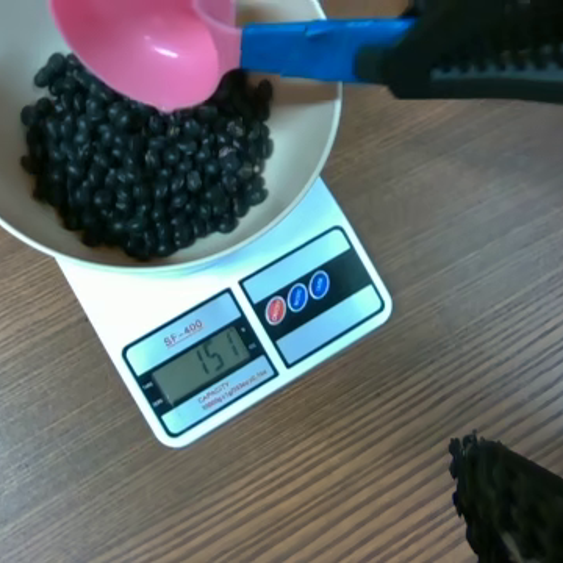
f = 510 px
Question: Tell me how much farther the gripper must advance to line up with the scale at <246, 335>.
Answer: 0.167 m

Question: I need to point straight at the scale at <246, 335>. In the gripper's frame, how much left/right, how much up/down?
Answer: right: 0.009 m / down: 0.076 m

